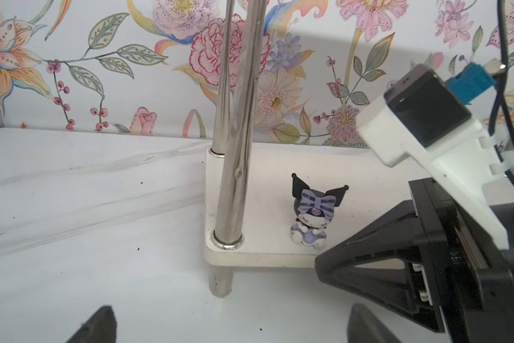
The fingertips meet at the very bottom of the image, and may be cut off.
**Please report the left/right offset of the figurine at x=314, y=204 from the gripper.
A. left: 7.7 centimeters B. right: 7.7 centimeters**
B

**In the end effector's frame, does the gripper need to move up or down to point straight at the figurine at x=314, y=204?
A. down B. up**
A

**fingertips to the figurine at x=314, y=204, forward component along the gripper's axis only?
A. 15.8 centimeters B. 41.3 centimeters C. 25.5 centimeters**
A

